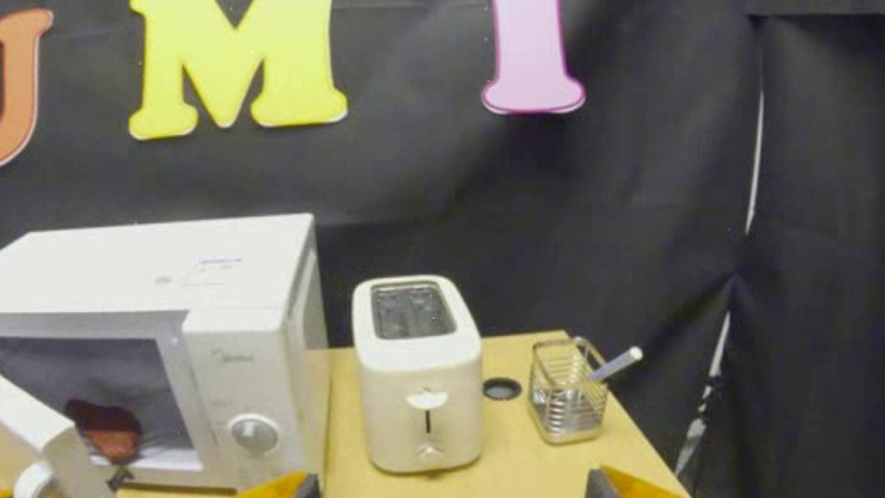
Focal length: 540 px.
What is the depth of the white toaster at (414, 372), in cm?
51.3
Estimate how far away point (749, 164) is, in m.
0.88
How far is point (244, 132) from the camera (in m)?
0.81
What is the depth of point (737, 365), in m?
0.98
